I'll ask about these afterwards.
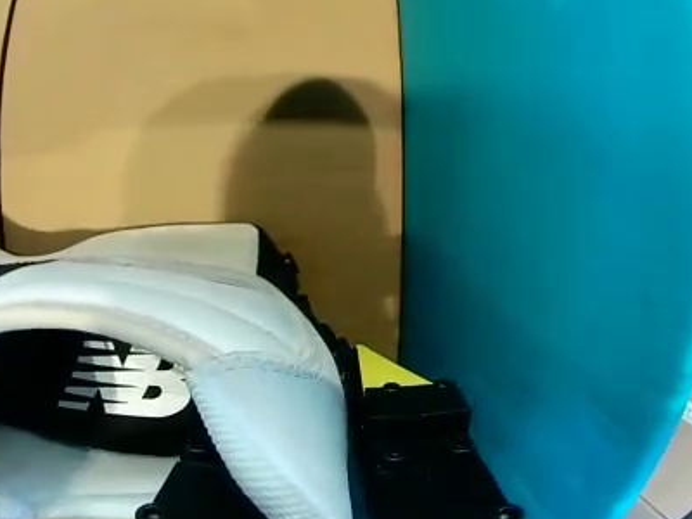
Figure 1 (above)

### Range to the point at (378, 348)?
17.5 cm

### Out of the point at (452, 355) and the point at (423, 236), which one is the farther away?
the point at (423, 236)

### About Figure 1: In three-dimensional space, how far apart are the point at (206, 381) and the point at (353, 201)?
10.7 cm

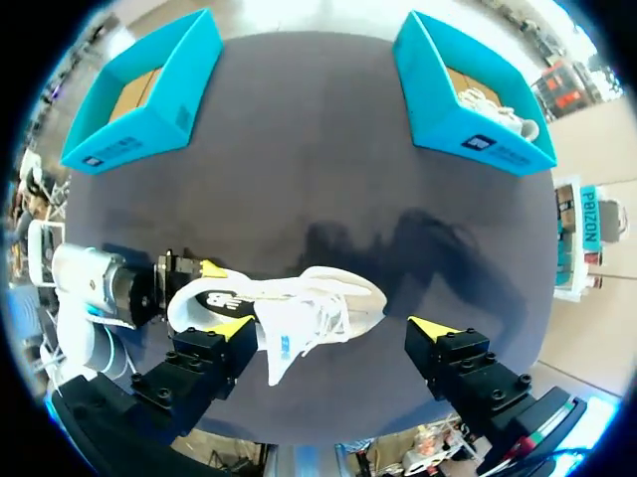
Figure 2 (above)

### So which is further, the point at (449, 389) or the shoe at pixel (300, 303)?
the shoe at pixel (300, 303)

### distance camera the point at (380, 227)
32.4 cm

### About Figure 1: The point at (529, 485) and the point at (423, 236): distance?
10.2 cm

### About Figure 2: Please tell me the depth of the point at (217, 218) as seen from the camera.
29.2 cm

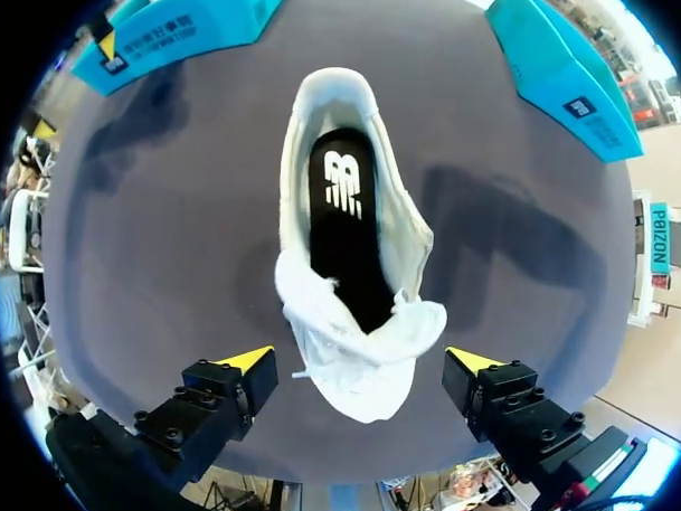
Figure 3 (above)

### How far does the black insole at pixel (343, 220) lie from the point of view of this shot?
18.4 cm

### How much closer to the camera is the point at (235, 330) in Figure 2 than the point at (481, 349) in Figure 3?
15.3 cm

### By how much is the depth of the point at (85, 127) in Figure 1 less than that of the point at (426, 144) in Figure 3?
10.2 cm

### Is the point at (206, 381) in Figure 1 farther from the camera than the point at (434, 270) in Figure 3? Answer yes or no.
no

